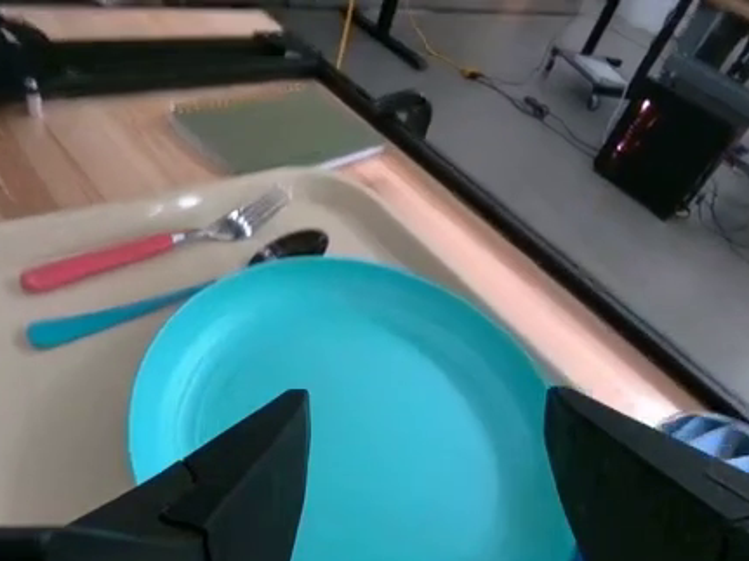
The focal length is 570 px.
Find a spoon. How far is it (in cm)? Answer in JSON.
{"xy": [59, 330], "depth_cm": 33.0}
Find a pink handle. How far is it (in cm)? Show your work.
Location: (54, 275)
Endpoints: (21, 285), (172, 238)
Size in the image = sqrt((172 - 21)^2 + (285 - 238)^2) = 158 px
Physical size: about 9.8 cm
Depth = focal length * physical size / size in the image = 570 * 9.8 / 158 = 35.4 cm
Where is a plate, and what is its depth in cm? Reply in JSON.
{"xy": [437, 546], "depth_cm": 30.3}
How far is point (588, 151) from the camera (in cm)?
305.4
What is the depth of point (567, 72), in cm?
387.6
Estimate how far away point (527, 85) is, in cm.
347.9
